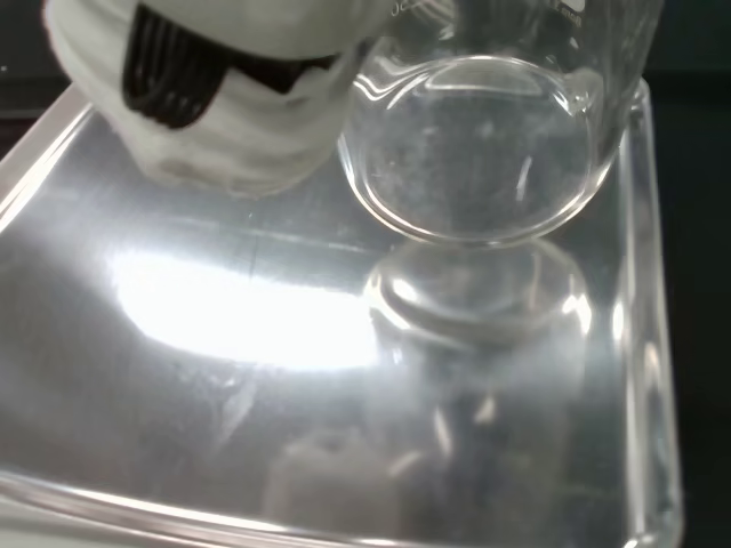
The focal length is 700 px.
What's the camera's distance to the point at (380, 343)? Answer in inches. 9.6
How far does the pan seen at (173, 377) lie from the point of view of this shot? Answer in inches. 9.5
please estimate depth for the point at (263, 346)
Answer in inches. 9.7
depth from camera for the point at (632, 277)
Answer in inches. 10.1
How much distance lies between the pan seen at (173, 377) and the point at (380, 343), point to point? Answer in inches. 2.8
Estimate the real-world distance between the point at (497, 377) and the point at (263, 346). Answer in inches. 3.2
At what distance from the camera does the point at (171, 391) appear? Answer in inches. 9.3
